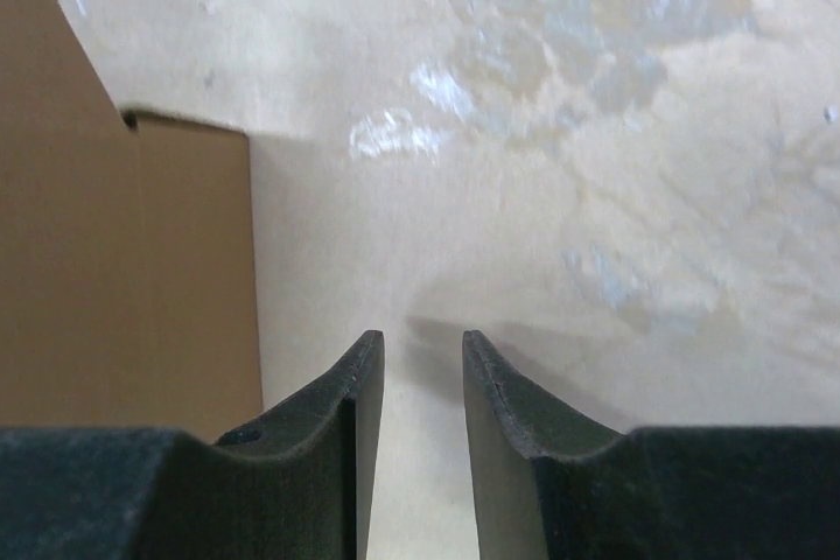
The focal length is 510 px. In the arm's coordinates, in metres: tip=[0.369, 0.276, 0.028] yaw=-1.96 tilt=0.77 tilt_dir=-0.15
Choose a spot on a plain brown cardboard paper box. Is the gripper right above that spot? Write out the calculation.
Plain brown cardboard paper box: at (89, 286)
Going straight down, the gripper lands at: (432, 328)
Gap right in the image ≈ -0.053 m
Gap up in the image ≈ 0.022 m
Image right, in the arm's axes = (cos(yaw), sin(yaw)) = (cos(-1.96), sin(-1.96)) = (-0.379, -0.925)
Image up, in the arm's axes = (-sin(yaw), cos(yaw)) = (0.925, -0.379)
Move = gap right × image right + gap up × image up = -0.053 × (-0.379, -0.925) + 0.022 × (0.925, -0.379) = (0.040, 0.041) m
New position = tip + move = (0.369, 0.276) + (0.040, 0.041) = (0.409, 0.317) m
Length of the move = √(0.040² + 0.041²) = 0.057 m
Lined up (within 0.02 m)? 0.057 ≥ 0.02, so no
